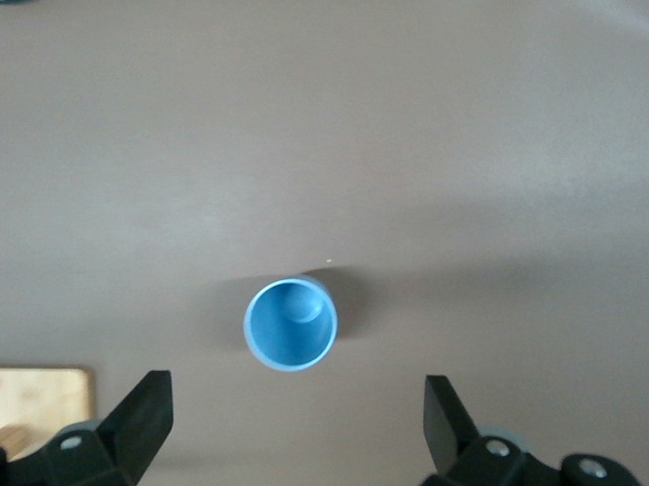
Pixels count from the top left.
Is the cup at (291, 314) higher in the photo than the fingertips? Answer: Yes.
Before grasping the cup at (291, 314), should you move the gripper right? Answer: No.
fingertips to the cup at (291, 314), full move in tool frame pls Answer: Left: 27mm, down: 51mm and forward: 302mm.
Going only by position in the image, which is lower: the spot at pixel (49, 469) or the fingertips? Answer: The spot at pixel (49, 469).
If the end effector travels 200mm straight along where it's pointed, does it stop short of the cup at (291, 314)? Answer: Yes.
